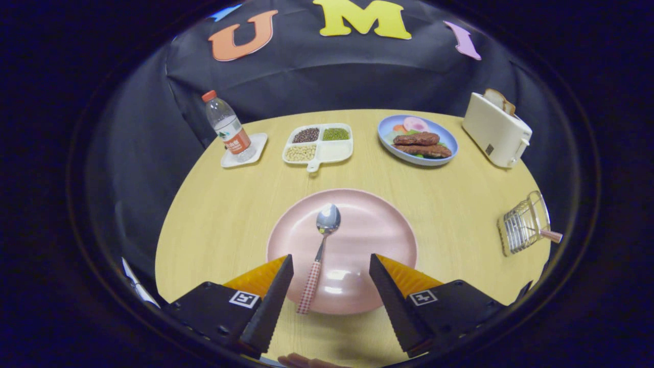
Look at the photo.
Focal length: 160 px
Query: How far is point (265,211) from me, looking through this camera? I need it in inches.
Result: Around 11.2 inches
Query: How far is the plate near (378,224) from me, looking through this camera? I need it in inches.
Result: Around 9.3 inches
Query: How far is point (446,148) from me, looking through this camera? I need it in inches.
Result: Around 11.4 inches
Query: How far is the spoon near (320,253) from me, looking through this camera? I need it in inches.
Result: Around 8.2 inches
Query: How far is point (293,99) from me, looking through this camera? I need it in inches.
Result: Around 22.4 inches
